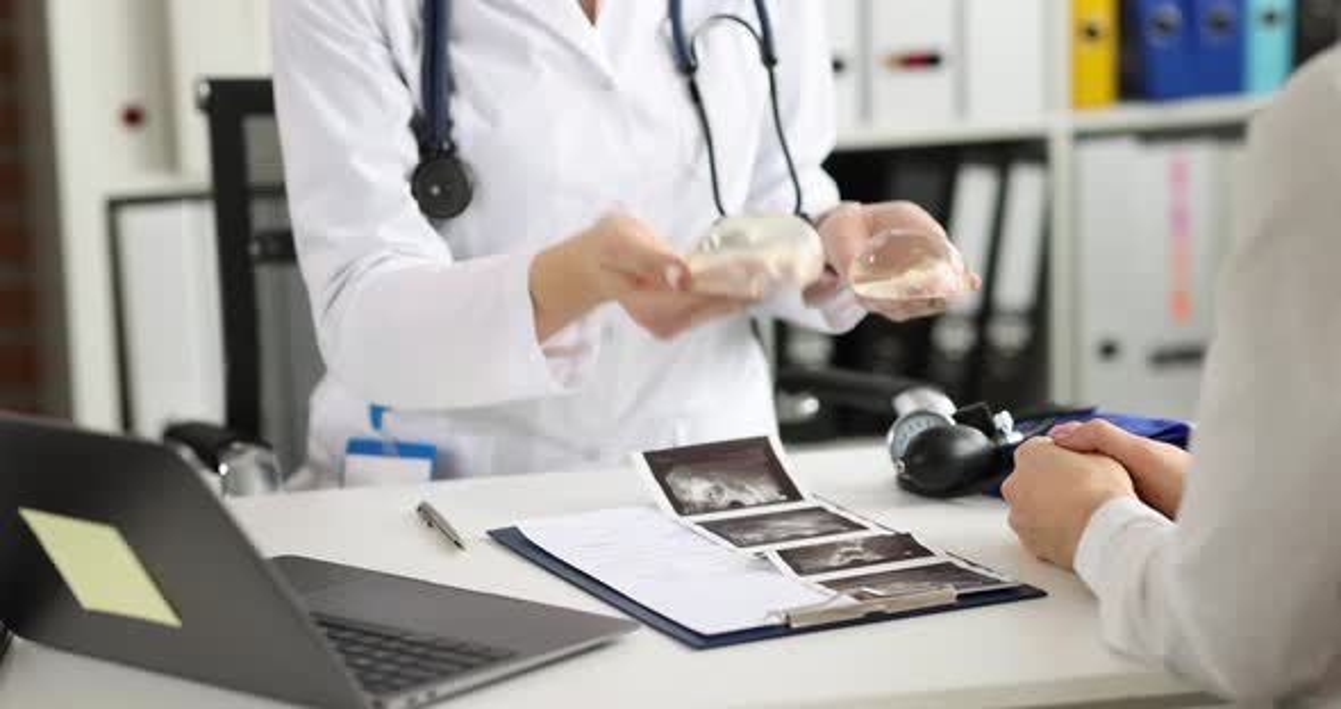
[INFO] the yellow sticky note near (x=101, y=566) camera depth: 1.32 m
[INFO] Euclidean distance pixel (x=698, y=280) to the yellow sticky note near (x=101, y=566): 0.32 m
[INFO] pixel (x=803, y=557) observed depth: 1.46 m
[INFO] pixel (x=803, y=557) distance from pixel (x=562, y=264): 0.21 m
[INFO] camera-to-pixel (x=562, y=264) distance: 1.54 m
